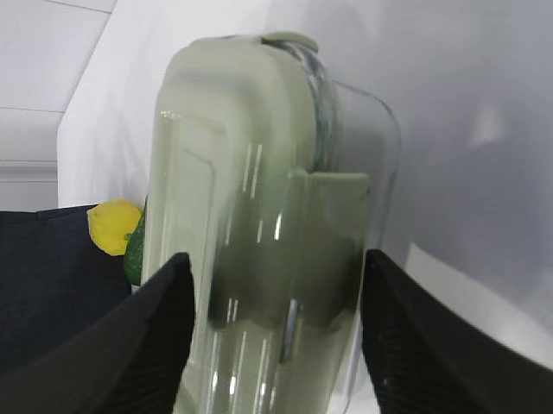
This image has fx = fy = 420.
### Relative to my gripper, is the lemon at 113,226 on the left or the right?
[A] right
[B] left
[B]

### How far does the hand need to go straight ahead to be even with the lemon at 113,226?
[A] 16.3 cm
[B] 23.3 cm
[C] 33.1 cm
[B]

